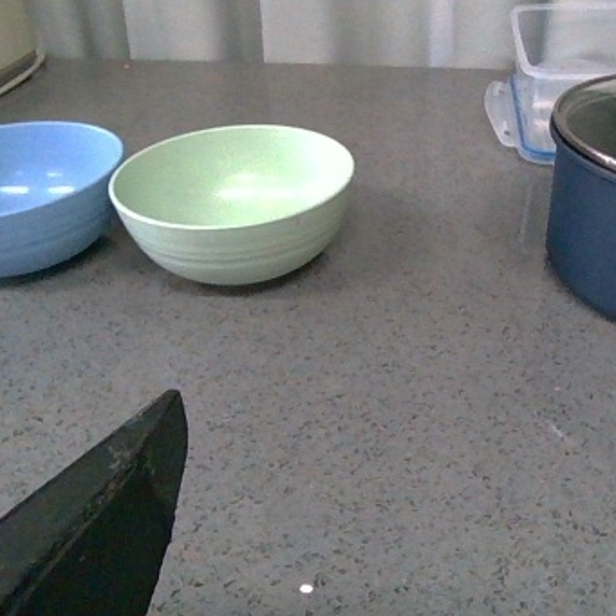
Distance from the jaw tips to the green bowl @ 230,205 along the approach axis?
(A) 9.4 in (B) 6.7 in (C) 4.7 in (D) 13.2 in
(D) 13.2 in
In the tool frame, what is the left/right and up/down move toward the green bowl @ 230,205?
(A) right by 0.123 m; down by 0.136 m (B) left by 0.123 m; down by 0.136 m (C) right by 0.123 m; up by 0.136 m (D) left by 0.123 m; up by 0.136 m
(B) left by 0.123 m; down by 0.136 m
